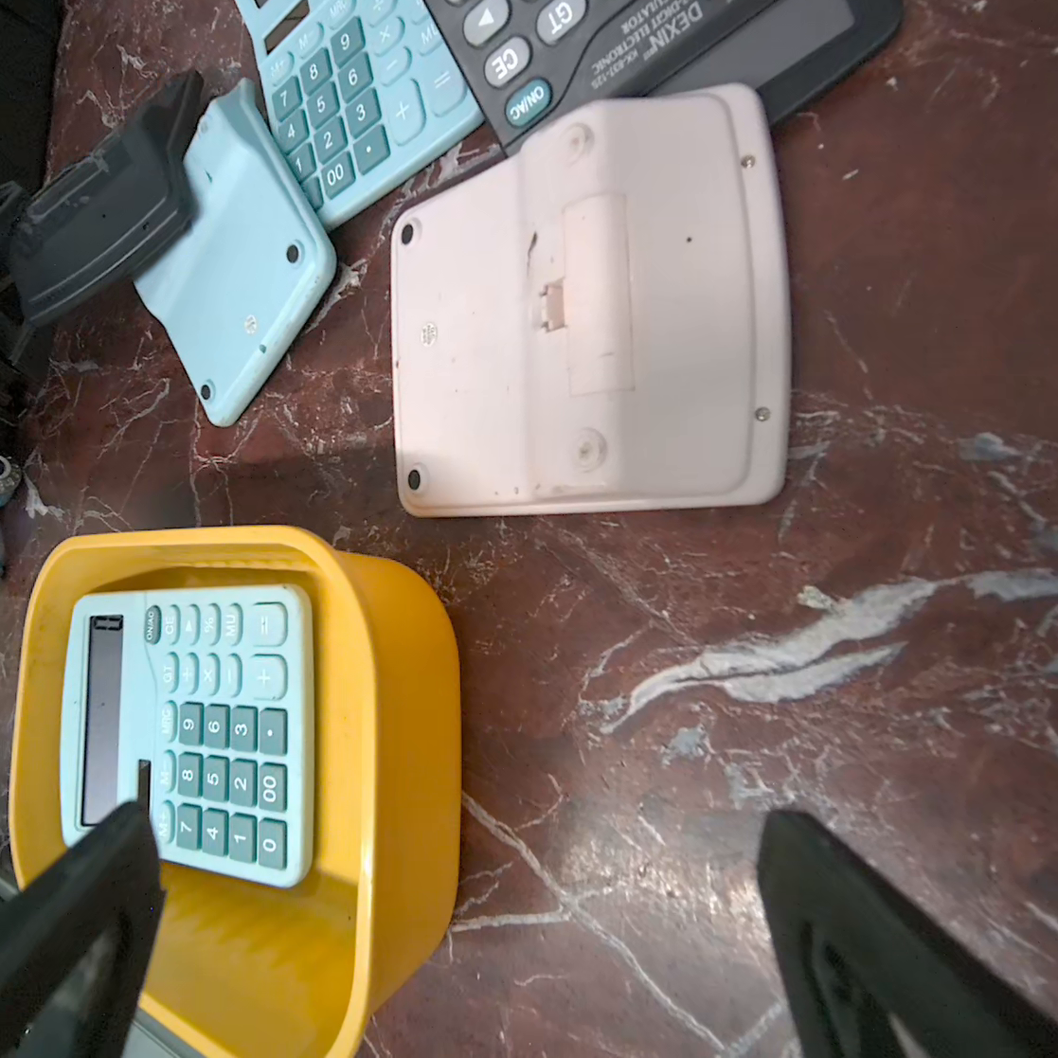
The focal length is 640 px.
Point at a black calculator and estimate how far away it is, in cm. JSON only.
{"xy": [578, 9], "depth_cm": 20.9}
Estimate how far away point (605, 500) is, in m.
0.195
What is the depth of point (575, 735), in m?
0.219
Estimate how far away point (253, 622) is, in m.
0.291
